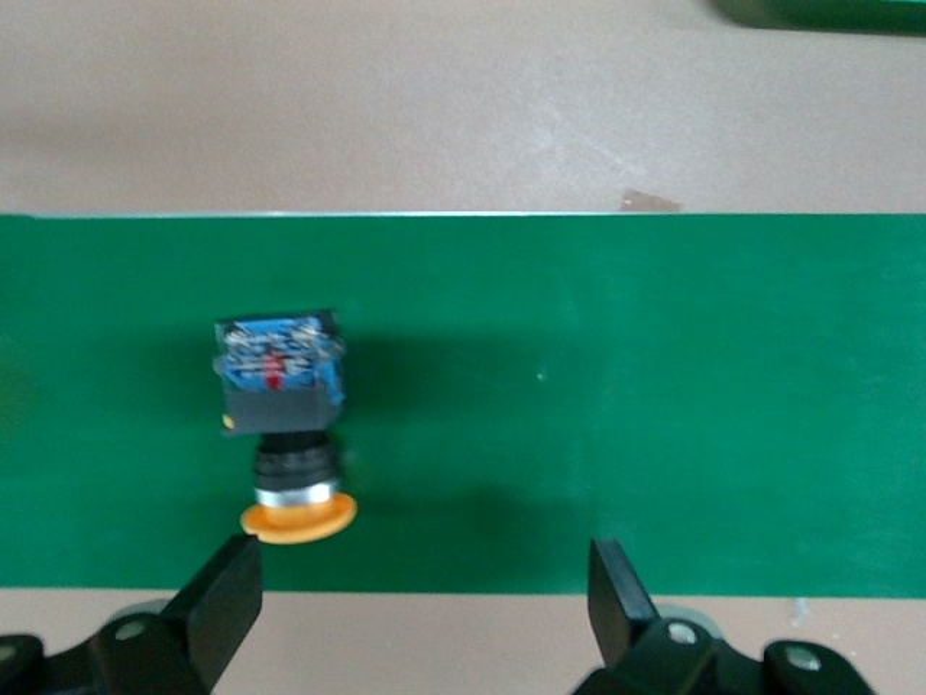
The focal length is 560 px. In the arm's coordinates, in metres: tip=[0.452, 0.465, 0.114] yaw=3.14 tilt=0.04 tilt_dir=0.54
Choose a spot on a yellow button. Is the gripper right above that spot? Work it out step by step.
Yellow button: pixel (282, 420)
Where the gripper would land: (442, 487)
Gap right in the picture ≈ -0.050 m
Gap up in the picture ≈ 0.034 m
Picture right, in the arm's axes = (cos(yaw), sin(yaw)) = (cos(3.14), sin(3.14)) = (-1.000, 0.002)
Picture up, in the arm's axes = (-sin(yaw), cos(yaw)) = (-0.002, -1.000)
Move = gap right × picture right + gap up × picture up = -0.050 × (-1.000, 0.002) + 0.034 × (-0.002, -1.000) = (0.050, -0.034) m
Goal = tip + move = (0.452, 0.465) + (0.050, -0.034) = (0.502, 0.431) m
Distance to move = √(0.050² + (-0.034)²) = 0.060 m
Lined up (within 0.02 m)? 0.060 ≥ 0.02, so no
